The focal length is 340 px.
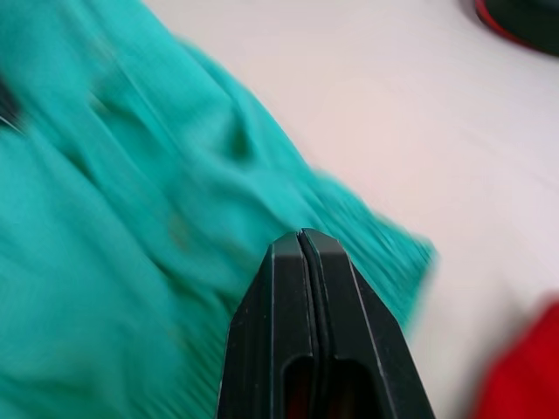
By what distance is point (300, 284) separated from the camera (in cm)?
6.6

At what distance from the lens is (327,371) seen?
0.186ft

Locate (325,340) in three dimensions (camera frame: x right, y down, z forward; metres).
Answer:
(0.008, 0.022, 0.058)

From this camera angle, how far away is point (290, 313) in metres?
0.060

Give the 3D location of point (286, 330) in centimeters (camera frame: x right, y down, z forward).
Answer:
(0.1, 2.0, 5.8)

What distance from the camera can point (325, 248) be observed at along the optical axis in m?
0.076

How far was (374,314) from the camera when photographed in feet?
0.210

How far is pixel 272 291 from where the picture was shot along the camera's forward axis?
64 millimetres

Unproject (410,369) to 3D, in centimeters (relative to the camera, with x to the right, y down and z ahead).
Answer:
(2.2, 2.7, 5.6)

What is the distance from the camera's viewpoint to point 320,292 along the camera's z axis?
2.58 inches

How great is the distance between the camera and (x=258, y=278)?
72 mm

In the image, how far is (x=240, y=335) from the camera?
6.1 cm
